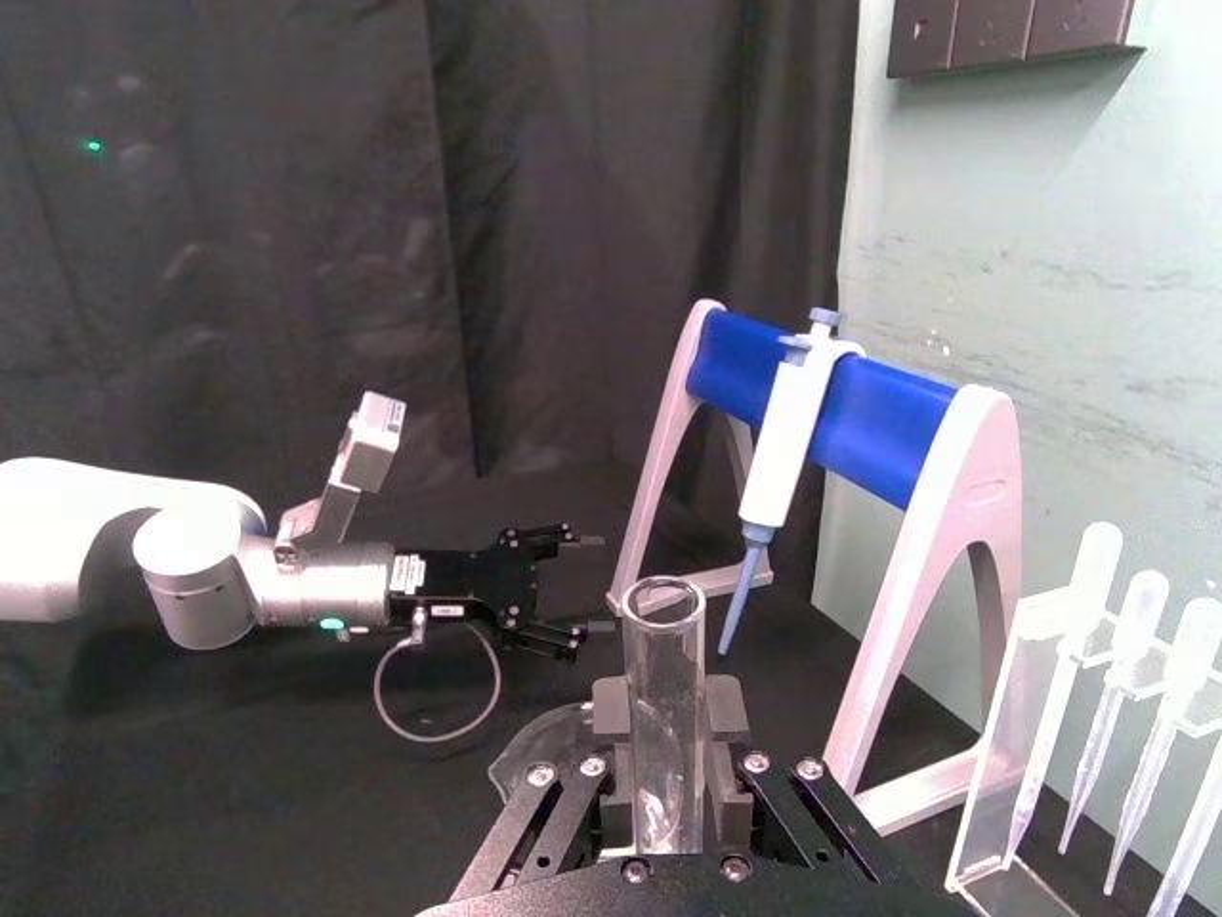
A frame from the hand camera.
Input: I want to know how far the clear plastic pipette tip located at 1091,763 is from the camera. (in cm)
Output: About 35.1 cm
